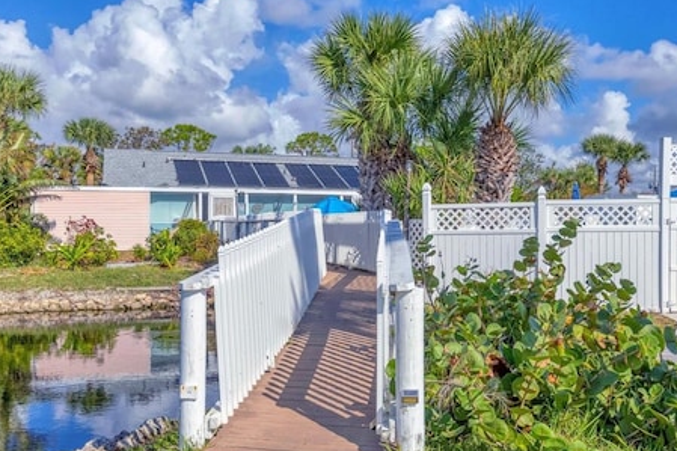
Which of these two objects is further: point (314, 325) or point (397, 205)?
point (397, 205)

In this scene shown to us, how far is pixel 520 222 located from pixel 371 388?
6.57 meters

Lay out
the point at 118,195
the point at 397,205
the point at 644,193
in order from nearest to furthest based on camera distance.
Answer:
the point at 397,205 → the point at 644,193 → the point at 118,195

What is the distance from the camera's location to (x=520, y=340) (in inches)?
185

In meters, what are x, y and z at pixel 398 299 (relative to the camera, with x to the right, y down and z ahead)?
(0.36, 0.44, 4.06)

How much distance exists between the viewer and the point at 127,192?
2441 centimetres

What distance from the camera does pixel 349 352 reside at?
699 cm

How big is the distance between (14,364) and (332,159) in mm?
22543

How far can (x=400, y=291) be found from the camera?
4028 millimetres

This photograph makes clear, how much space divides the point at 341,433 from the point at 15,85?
1979cm

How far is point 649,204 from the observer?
1071 cm

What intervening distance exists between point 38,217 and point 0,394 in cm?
1502

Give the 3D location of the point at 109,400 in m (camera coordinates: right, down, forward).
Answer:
(-2.77, 2.11, 8.38)

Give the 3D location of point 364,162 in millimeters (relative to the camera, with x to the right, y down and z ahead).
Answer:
(569, -1393, 15144)

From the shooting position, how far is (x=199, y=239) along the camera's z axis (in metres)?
20.9

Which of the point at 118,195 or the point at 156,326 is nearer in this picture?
the point at 156,326

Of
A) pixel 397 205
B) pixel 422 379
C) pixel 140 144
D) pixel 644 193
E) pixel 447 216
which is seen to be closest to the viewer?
pixel 422 379

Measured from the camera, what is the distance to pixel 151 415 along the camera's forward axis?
754cm

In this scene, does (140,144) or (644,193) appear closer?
(644,193)

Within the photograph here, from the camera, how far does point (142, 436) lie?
19.5ft

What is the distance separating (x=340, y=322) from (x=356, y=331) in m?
0.62

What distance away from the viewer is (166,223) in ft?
87.2

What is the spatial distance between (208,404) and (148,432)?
45.0 inches
